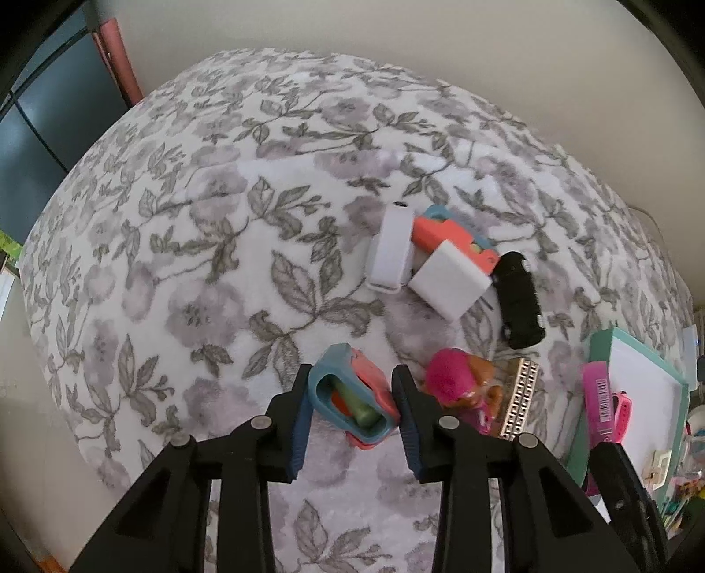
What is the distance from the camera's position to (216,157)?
0.246 meters

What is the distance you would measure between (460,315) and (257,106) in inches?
14.12

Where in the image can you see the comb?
[596, 401]

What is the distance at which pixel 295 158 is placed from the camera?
222 mm

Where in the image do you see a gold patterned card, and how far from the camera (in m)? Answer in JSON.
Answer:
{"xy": [520, 396], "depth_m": 0.159}

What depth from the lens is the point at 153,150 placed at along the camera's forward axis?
259 millimetres

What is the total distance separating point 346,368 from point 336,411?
0.062 ft

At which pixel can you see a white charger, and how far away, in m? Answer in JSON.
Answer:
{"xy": [449, 280], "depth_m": 0.168}

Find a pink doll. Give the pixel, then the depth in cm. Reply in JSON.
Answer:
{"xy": [458, 383], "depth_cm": 14.5}

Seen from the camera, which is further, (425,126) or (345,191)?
(425,126)

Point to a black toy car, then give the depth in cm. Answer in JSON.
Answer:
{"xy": [518, 303], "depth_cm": 17.3}

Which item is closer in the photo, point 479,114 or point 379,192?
point 379,192

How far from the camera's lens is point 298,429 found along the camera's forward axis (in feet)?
0.274

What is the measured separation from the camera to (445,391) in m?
0.148

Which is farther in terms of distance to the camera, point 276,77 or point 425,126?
point 276,77

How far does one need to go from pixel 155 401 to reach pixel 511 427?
0.886 feet

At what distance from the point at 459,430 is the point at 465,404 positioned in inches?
3.33

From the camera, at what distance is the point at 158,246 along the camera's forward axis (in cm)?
20.8

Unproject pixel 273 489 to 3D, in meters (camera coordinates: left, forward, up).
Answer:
(0.054, 0.150, -0.129)

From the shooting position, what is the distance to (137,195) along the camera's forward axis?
0.759 feet

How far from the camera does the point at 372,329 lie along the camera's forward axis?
0.619 ft

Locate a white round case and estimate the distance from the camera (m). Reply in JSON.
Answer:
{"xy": [390, 251], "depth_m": 0.163}

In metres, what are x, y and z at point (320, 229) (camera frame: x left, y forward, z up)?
(0.025, 0.213, 0.060)
